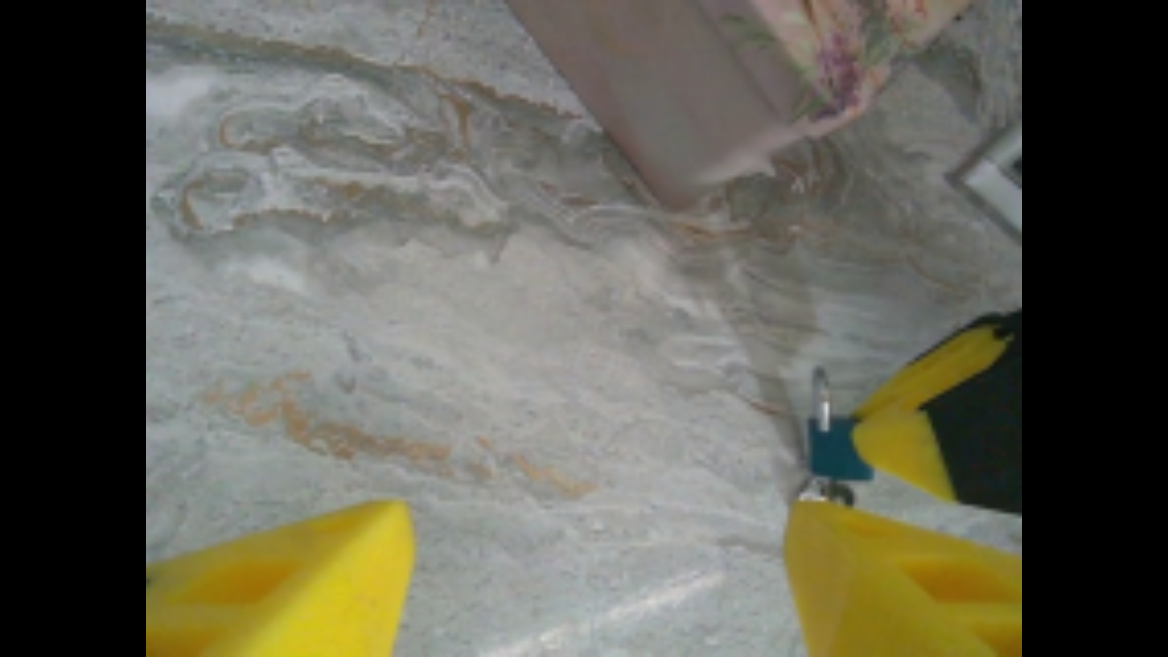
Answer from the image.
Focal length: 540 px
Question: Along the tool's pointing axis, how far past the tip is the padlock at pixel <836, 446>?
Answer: 110 mm

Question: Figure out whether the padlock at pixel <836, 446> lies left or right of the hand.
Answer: Right

